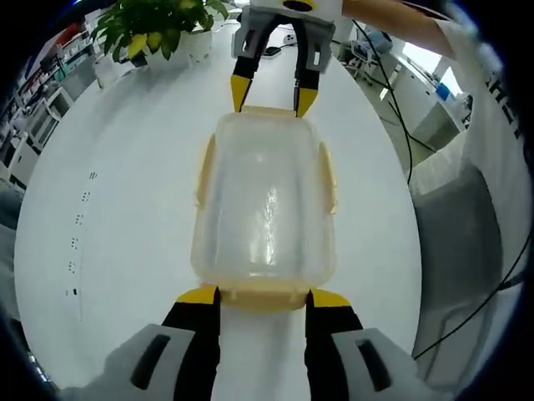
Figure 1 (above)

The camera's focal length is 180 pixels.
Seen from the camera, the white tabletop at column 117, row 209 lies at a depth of 7.6 inches.
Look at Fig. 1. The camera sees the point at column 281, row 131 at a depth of 6.6 inches.
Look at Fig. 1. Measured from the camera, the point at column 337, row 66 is 17.3 inches away.
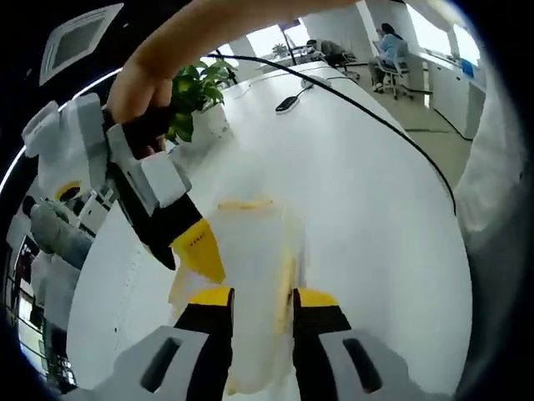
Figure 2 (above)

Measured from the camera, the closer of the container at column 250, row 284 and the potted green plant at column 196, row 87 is the container.
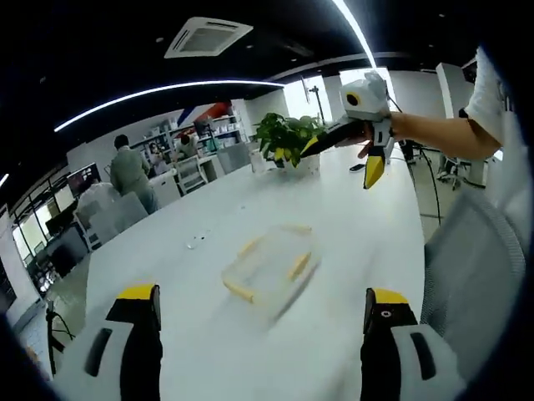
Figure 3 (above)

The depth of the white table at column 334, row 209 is 20.3 inches.
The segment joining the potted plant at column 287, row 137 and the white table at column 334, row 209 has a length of 16.0 inches.
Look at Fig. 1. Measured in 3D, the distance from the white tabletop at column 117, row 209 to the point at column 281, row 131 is 9.8 inches.
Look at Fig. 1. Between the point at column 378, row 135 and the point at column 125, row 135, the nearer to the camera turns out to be the point at column 125, row 135.
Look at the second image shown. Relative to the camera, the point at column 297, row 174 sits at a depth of 11.6 inches.
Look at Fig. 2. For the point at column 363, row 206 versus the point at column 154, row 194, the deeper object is the point at column 363, row 206.
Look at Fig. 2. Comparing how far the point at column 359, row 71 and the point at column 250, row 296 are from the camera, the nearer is the point at column 250, row 296.
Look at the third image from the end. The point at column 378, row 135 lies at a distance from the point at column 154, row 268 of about 18.2 inches.
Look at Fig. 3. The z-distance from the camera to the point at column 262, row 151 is 34.3 inches.
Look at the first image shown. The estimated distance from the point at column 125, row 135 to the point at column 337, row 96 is 18.8 inches.
